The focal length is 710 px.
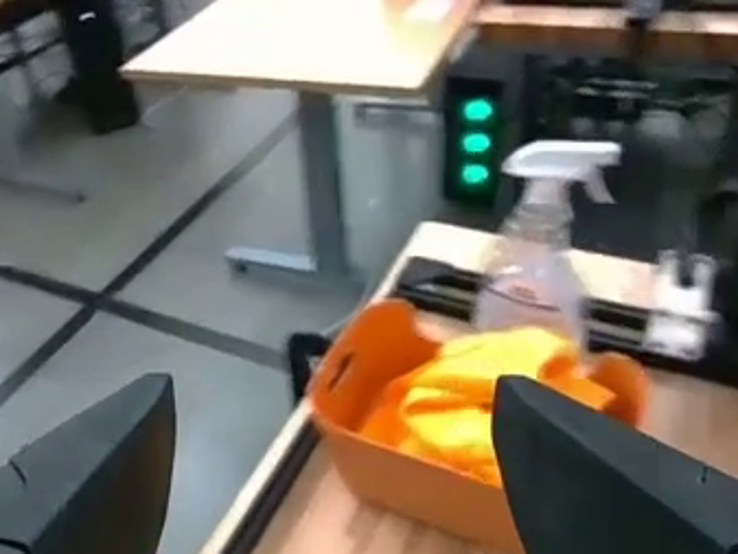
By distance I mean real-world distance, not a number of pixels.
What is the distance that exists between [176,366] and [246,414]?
30.7cm

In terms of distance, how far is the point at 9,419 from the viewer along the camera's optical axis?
190.7 centimetres

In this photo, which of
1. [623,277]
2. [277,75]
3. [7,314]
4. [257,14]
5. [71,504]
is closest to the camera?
[71,504]

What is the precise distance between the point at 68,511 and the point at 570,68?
276.2 cm

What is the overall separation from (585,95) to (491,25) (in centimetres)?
105.9

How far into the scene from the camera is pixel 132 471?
7.9cm

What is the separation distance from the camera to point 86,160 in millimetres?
3111

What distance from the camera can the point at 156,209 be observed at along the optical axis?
2.751 metres

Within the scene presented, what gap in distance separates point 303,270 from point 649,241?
108.2 centimetres

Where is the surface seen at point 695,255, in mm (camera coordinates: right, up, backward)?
(397, 27, -929)

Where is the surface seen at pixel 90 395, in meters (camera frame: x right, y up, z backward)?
(-0.808, -0.344, -1.970)

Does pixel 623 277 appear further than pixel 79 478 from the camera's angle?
Yes

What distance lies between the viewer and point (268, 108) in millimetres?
3399

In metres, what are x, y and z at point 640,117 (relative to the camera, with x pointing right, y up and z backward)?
(1.006, 0.599, -2.813)

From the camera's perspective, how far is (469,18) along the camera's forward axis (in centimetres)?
176.6

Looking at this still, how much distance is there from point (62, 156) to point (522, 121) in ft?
6.746

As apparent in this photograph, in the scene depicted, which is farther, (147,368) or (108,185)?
(108,185)

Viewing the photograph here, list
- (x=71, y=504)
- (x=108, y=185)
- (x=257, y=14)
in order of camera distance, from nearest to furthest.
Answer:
(x=71, y=504) → (x=257, y=14) → (x=108, y=185)

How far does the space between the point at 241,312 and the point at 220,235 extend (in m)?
0.460

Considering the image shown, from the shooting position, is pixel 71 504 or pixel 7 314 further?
pixel 7 314

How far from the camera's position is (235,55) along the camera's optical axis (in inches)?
66.26

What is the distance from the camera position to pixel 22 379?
202.6cm

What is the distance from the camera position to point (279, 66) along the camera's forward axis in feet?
5.255
